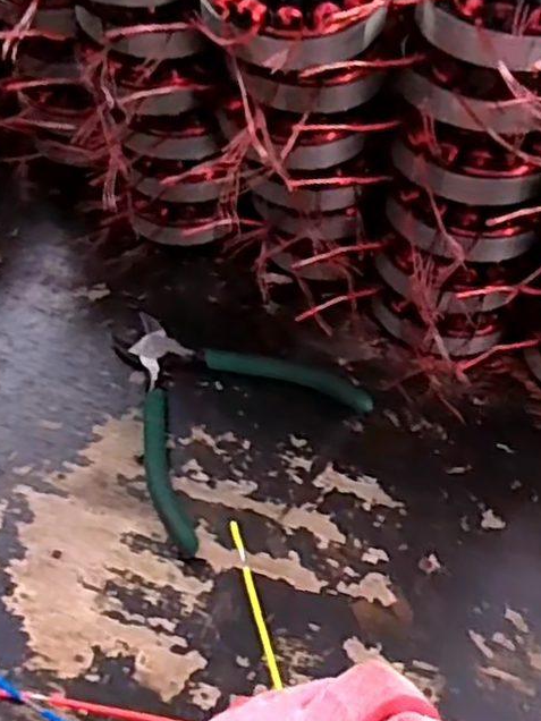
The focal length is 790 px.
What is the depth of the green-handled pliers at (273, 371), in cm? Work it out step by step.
Edges: (173, 548), (363, 389)
Actual span parallel to the image plane ~ 13.8 cm
Apparent span = sqrt((363 - 173)**2 + (548 - 389)**2) = 248 px
Depth = focal length * actual span / apparent span = 790 * 13.8 / 248 = 44.0 cm
